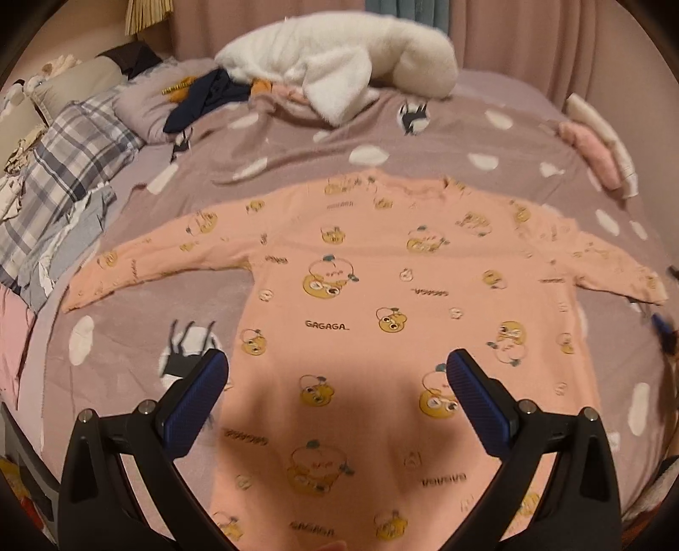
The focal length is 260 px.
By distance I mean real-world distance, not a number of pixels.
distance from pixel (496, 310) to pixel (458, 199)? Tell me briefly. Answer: Roughly 6.3 inches.
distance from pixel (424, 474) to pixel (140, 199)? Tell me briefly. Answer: Roughly 20.2 inches.
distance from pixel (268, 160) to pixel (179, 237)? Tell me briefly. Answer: Roughly 6.8 inches.
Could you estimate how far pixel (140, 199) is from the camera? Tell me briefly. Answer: Approximately 13.0 inches.
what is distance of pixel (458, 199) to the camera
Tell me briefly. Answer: That's 11.6 inches.
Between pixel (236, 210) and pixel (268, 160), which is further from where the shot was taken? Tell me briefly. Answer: Pixel (268, 160), it's more distant.
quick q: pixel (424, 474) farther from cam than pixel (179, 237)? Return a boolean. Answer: false
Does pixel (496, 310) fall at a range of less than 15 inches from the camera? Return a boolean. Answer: true
